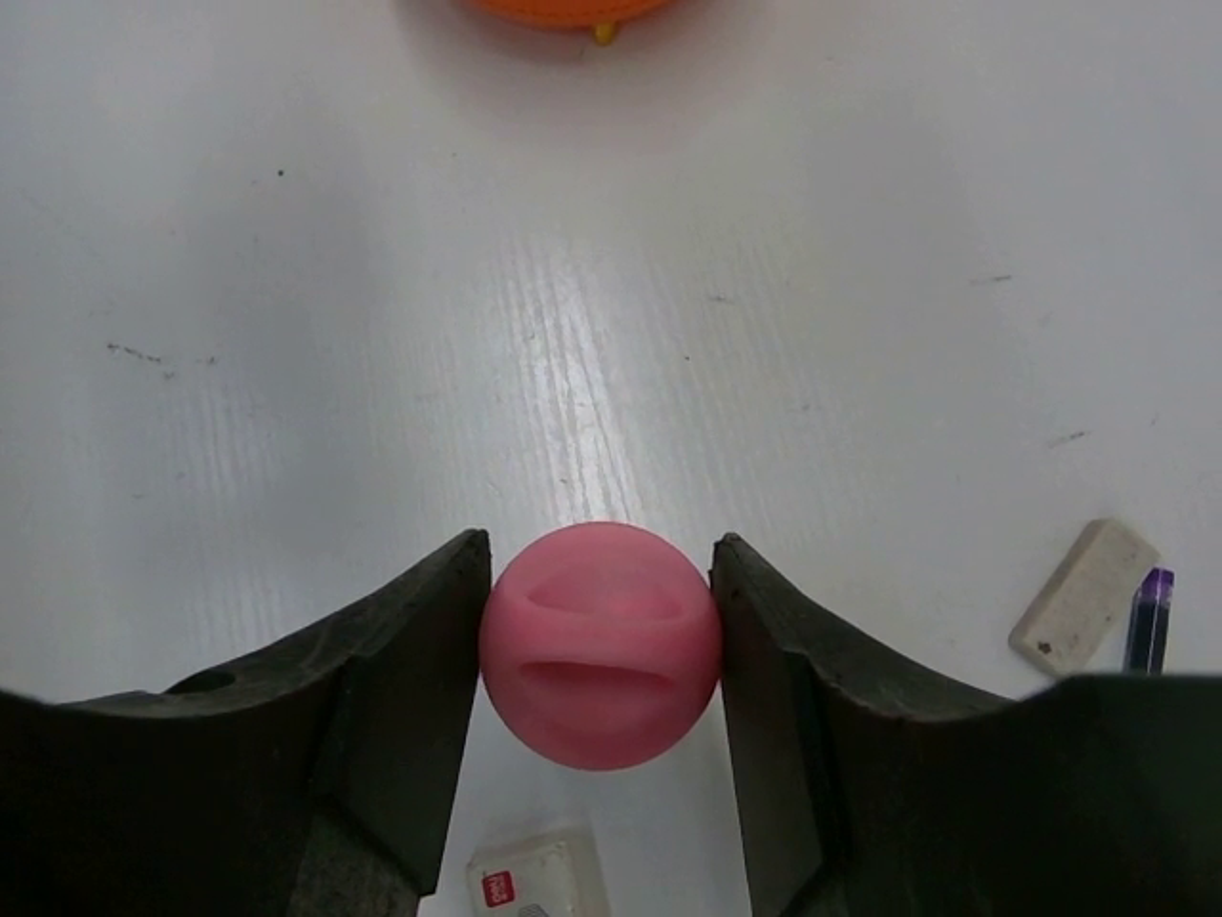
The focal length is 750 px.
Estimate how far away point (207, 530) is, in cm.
25.0
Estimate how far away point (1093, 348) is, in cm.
27.2
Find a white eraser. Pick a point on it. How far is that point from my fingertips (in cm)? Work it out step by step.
Where the fingertips would meet: at (598, 549), depth: about 14.9 cm
White eraser: at (1083, 600), depth: about 24.2 cm
Forward = object depth - fingertip depth = 24.2 - 14.9 = 9.3 cm
Right of the fingertips: about 15.4 cm
Down from the fingertips: about 2.9 cm
Total distance = sqrt(forward^2 + right^2 + down^2) = sqrt(9.3^2 + 15.4^2 + 2.9^2) = 18.2 cm
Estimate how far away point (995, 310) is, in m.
0.274
